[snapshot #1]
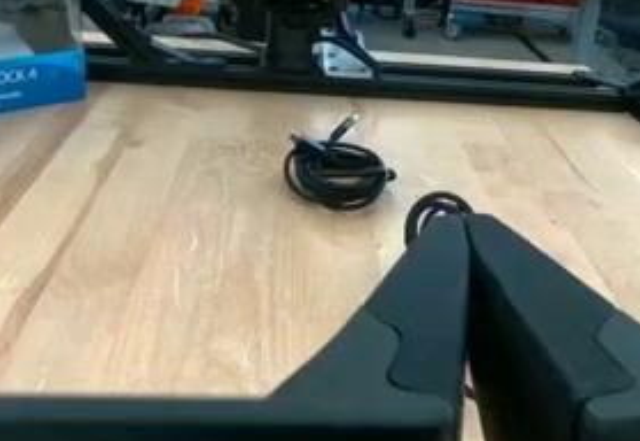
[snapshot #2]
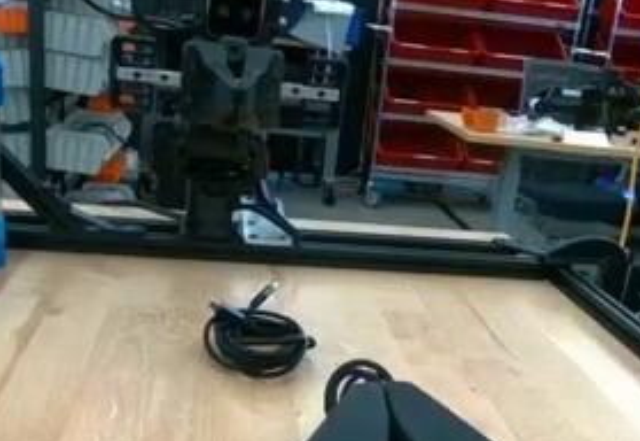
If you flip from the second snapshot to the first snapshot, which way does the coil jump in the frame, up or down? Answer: up
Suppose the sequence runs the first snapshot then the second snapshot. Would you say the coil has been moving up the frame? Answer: no
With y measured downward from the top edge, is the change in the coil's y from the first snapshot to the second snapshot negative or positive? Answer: positive
